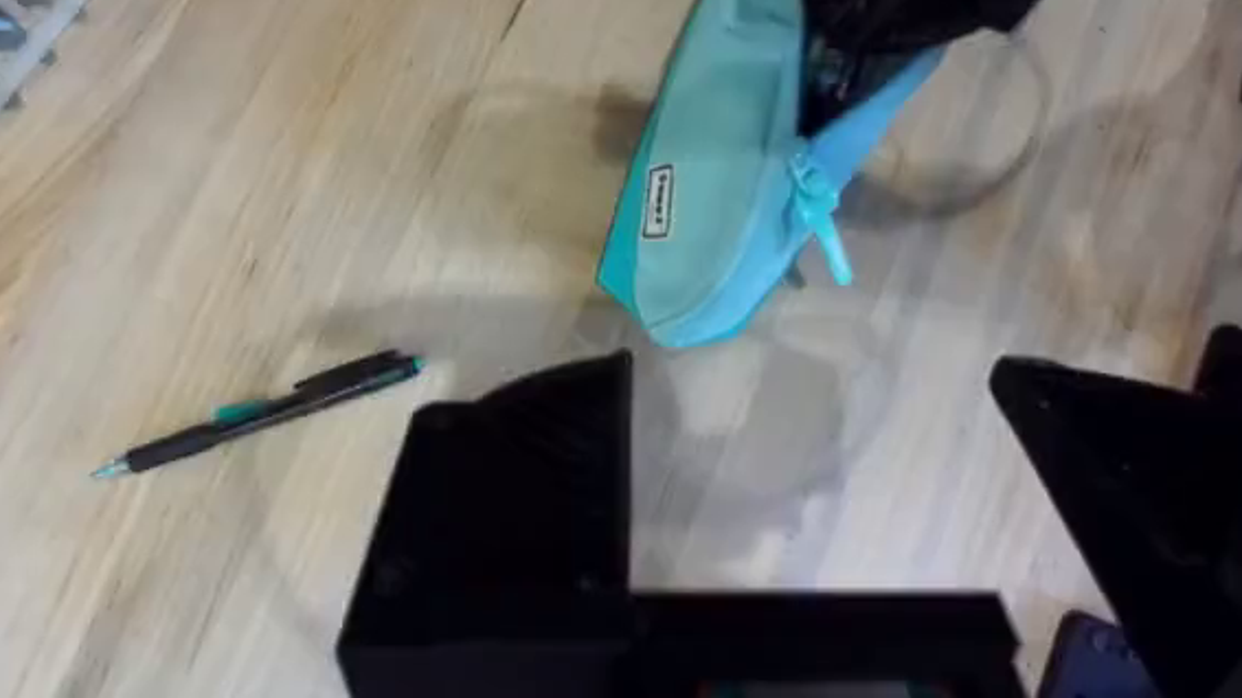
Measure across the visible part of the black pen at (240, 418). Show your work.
Real size ≈ 14.3 cm
Opposite edges: (100, 468), (415, 358)
Size in pixels = √((415 − 100)² + (468 − 358)²) = 334 px
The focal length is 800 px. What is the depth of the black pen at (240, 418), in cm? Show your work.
Depth = focal length × real size ÷ size in pixels = 800 × 14.3 ÷ 334 = 34.3 cm
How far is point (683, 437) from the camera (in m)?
0.390
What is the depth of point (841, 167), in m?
0.326
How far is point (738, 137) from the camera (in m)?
0.329
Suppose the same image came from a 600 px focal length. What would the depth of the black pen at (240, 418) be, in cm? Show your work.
Depth = focal length × real size ÷ size in pixels = 600 × 14.3 ÷ 334 = 25.7 cm
